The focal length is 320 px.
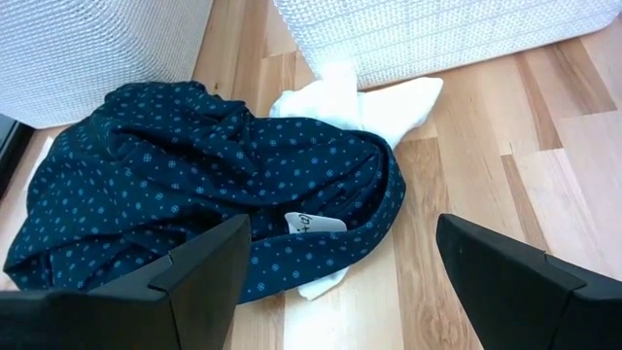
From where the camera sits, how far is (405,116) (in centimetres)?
25.1

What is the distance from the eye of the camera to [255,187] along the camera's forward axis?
22.9cm

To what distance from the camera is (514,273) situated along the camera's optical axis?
71mm

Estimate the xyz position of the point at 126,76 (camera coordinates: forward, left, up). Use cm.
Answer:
(32.9, 19.7, 10.7)

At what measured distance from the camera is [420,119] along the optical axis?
25.4cm

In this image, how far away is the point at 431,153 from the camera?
0.260 metres

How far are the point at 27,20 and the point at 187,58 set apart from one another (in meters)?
0.145

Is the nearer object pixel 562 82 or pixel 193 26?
pixel 562 82

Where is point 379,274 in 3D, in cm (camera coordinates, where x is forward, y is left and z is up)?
(22.9, -4.8, -7.0)

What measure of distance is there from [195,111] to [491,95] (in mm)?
249

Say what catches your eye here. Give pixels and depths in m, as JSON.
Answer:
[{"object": "navy garment", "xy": [194, 193], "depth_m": 0.206}]

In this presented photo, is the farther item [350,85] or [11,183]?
[11,183]

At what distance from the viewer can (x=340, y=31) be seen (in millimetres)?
238

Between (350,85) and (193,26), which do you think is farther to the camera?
(193,26)

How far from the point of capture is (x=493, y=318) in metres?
0.078

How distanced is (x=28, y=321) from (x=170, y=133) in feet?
0.679

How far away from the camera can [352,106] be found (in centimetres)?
24.8

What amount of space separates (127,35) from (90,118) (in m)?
0.086
